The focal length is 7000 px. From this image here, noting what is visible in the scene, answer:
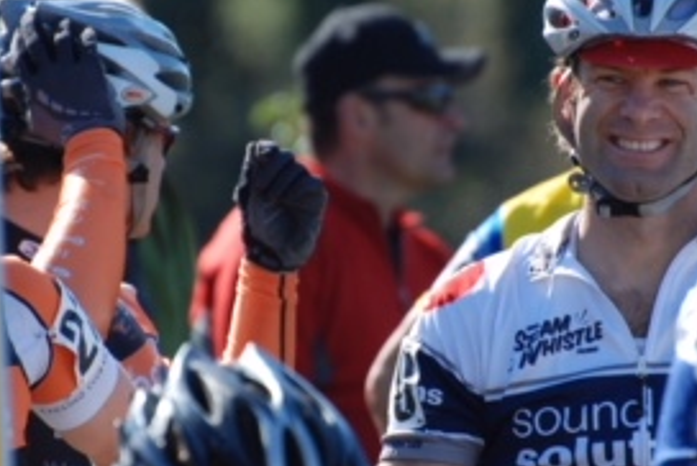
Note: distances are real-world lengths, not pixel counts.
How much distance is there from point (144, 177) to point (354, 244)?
5321mm

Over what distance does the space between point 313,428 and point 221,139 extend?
45140 millimetres

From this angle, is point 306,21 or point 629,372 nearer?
point 629,372

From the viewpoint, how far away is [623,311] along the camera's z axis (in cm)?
1238

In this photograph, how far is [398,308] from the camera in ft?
63.1

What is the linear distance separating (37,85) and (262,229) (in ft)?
1.79

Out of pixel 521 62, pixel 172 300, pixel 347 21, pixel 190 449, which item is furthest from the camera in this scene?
pixel 521 62

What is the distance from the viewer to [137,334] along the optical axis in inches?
544

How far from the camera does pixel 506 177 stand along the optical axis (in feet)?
182

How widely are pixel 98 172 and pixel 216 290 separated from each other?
5249mm

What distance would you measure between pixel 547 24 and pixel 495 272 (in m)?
0.91

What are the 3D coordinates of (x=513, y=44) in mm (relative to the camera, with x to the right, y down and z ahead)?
(1344, -1531, 56907)

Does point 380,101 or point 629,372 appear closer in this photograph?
point 629,372

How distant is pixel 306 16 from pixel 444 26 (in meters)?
2.20

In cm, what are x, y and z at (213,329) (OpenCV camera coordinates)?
(-34, 24, 1744)

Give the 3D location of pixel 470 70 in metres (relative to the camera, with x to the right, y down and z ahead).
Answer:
(0.38, -0.50, 21.72)

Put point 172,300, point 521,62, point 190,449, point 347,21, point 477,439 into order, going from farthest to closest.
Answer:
1. point 521,62
2. point 347,21
3. point 172,300
4. point 477,439
5. point 190,449

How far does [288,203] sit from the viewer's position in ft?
44.2

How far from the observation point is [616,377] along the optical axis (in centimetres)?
1216

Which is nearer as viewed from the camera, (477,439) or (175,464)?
(175,464)

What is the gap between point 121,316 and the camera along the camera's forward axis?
13767 millimetres

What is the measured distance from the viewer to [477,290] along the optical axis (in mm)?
12413

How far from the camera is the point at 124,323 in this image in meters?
13.7
